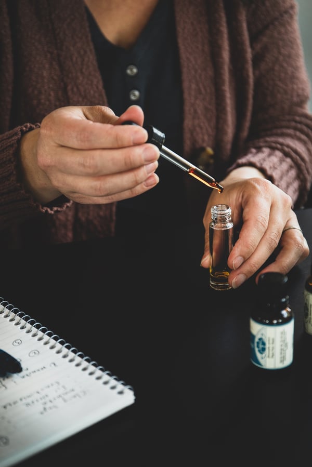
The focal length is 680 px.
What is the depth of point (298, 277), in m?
0.630
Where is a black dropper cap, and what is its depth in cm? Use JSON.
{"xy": [273, 289], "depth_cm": 48.5}
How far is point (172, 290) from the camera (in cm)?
62.9
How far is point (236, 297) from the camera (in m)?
0.606
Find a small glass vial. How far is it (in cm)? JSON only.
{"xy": [272, 324], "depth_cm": 49.0}
